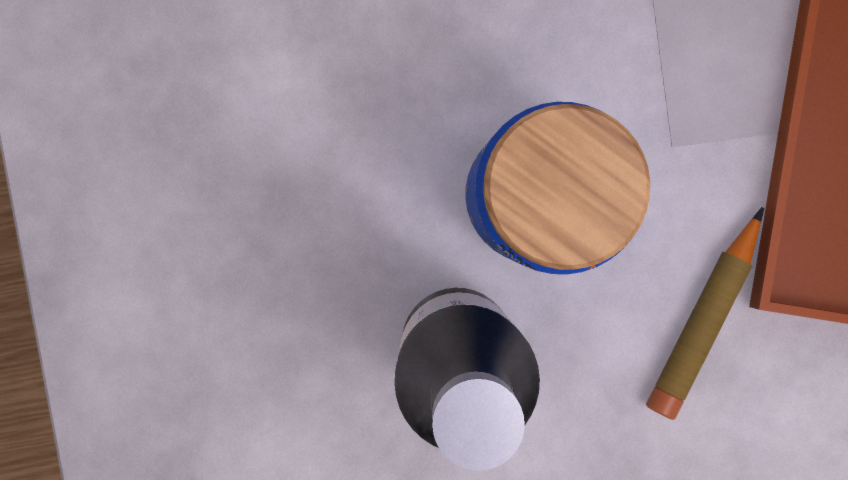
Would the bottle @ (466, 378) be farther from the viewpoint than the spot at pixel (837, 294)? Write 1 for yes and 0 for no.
0
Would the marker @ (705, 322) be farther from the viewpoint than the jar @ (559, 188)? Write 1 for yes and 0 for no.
1
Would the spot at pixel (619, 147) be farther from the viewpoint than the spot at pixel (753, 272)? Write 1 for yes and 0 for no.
0
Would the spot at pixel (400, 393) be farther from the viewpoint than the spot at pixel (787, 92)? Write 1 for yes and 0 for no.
0
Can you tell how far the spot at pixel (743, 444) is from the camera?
583mm
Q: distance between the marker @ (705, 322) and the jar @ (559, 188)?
168mm
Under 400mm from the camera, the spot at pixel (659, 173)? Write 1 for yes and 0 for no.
0
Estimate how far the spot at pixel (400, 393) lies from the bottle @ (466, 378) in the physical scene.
87mm
